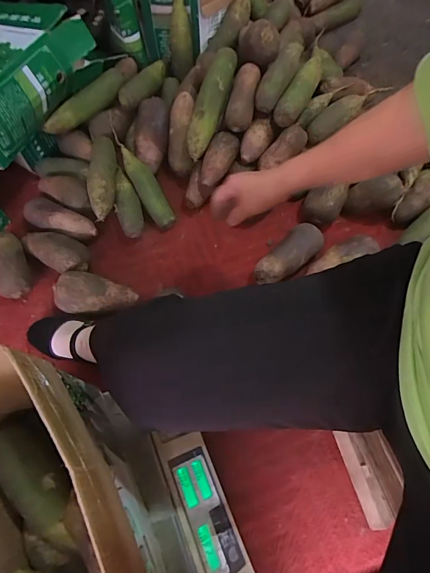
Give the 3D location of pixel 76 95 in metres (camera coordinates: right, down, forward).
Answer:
(-0.311, -0.428, 0.790)

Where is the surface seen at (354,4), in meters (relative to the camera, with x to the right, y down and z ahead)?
(0.445, -0.898, 1.120)

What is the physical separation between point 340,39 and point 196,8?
21.20 inches

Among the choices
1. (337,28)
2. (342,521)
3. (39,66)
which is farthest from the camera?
(337,28)

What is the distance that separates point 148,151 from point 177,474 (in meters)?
0.676

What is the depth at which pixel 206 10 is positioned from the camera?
2.791ft

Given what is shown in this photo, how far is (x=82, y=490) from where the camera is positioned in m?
0.274

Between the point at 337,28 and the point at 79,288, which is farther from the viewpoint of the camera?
the point at 337,28

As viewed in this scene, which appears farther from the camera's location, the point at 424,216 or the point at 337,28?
the point at 337,28

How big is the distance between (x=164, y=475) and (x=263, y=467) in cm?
18.2

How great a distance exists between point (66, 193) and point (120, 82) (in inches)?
12.07

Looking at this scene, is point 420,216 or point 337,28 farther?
point 337,28

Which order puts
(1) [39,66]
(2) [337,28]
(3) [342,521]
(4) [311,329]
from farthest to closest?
(2) [337,28]
(1) [39,66]
(3) [342,521]
(4) [311,329]

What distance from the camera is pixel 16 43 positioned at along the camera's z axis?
2.255ft

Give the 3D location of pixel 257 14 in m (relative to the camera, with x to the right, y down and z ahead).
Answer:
(0.116, -0.748, 0.968)

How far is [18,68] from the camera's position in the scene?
25.90 inches

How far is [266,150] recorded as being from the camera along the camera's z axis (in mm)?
780

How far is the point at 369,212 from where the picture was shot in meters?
0.786

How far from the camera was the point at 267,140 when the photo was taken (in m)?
0.781

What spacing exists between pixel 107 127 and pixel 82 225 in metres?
0.260

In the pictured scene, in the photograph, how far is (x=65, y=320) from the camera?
69.0cm

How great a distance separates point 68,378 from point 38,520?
153 millimetres

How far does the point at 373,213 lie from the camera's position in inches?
31.05
